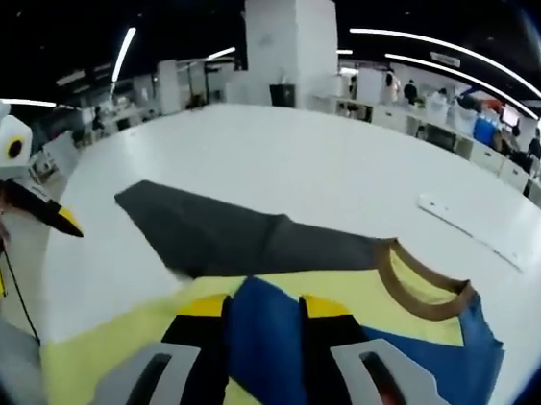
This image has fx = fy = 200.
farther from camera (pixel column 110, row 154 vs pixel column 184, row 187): pixel column 110, row 154
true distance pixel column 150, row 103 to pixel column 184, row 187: 240.1 inches
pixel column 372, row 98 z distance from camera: 72.8 inches
